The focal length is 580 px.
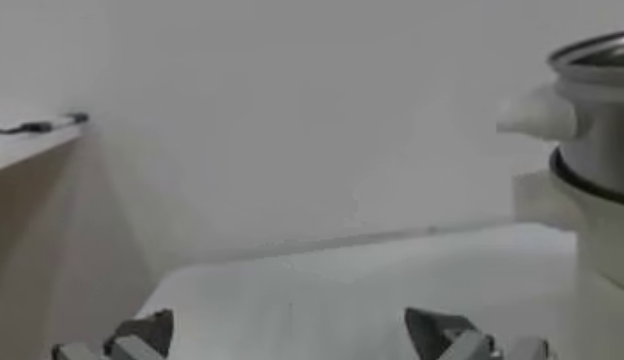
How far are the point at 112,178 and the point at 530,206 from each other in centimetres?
53.7

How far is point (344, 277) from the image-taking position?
2.136 ft

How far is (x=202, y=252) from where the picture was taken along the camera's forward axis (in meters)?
0.769

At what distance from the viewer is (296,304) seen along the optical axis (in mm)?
605

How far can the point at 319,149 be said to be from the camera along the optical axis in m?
0.721

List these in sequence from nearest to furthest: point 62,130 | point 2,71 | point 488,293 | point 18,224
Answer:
point 488,293 → point 62,130 → point 2,71 → point 18,224

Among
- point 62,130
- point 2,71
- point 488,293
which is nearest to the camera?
point 488,293

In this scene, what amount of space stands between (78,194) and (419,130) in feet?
1.475

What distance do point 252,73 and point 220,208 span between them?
0.585 feet

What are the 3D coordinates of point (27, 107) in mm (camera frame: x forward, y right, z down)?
(732, -374, -95)

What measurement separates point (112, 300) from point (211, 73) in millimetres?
351

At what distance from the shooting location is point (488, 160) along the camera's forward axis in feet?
2.329

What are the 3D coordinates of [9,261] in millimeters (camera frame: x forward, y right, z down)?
(793, -432, 116)

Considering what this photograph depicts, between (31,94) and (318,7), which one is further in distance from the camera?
(31,94)

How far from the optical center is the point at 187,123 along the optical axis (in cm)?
72.3

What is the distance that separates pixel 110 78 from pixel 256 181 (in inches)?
8.83

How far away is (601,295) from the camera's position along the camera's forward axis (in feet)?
1.226

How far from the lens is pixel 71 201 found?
0.762 metres

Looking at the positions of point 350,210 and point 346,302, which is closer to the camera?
point 346,302

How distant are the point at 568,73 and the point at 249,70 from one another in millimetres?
418

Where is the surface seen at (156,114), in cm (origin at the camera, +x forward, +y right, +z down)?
(72.3, -19.7, -8.3)

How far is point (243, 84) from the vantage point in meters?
0.706

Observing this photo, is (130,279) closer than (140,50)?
No
